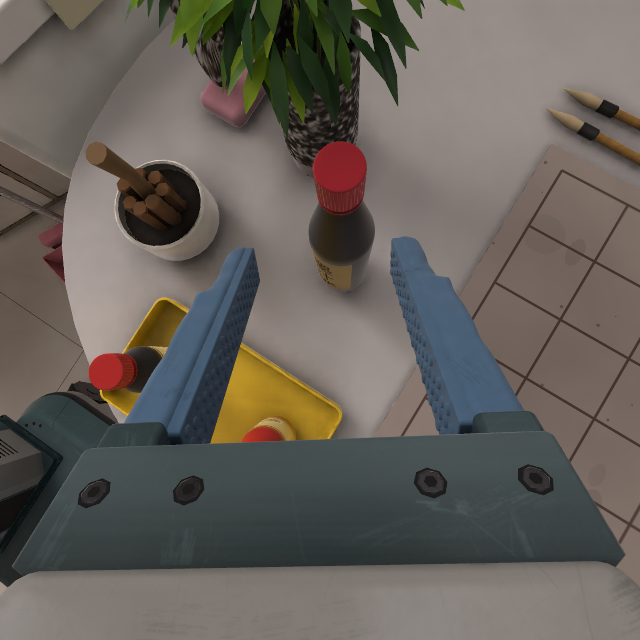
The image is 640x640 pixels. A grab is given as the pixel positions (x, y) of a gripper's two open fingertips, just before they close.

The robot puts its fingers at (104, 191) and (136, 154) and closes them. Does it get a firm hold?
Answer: Yes

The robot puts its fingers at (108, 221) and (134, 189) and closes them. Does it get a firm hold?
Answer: No

